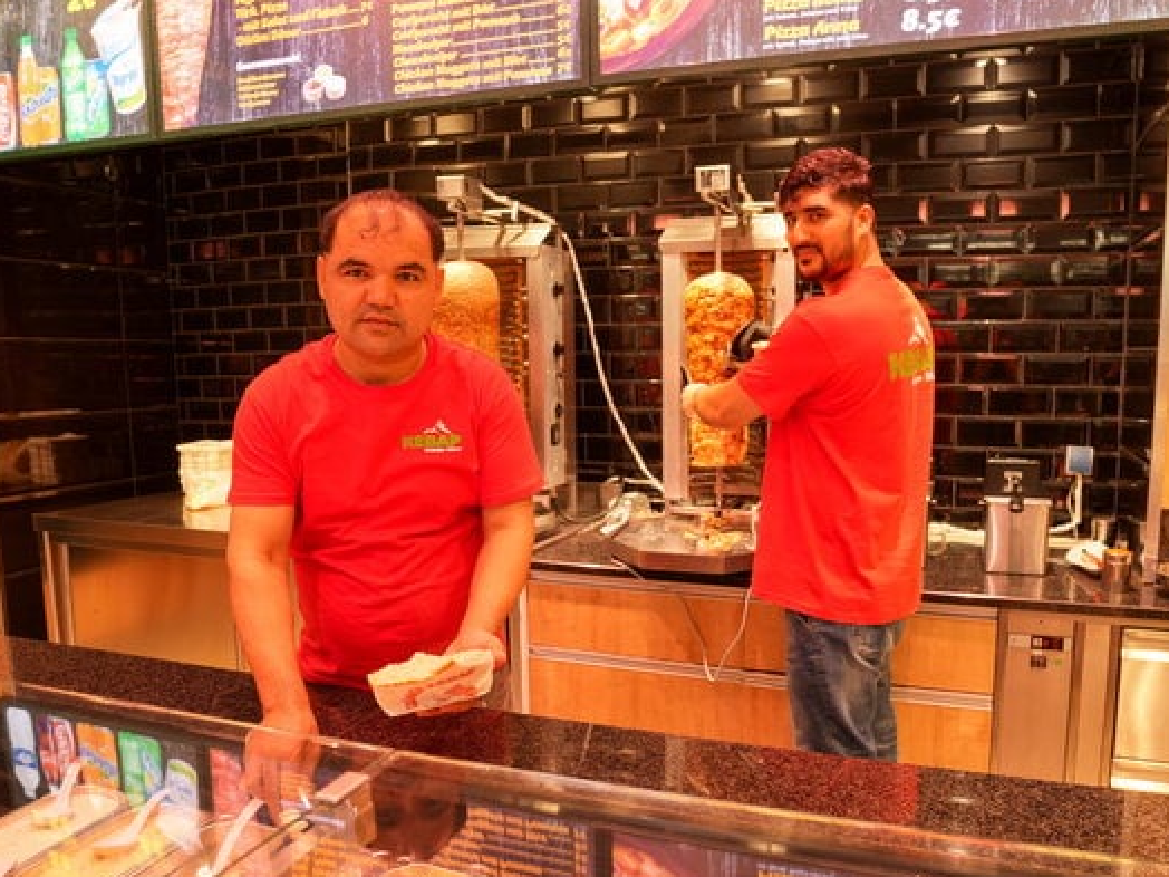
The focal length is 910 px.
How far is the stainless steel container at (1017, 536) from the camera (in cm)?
262.3
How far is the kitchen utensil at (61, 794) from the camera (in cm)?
102.2
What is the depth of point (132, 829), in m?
0.95
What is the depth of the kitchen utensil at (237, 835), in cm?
92.1
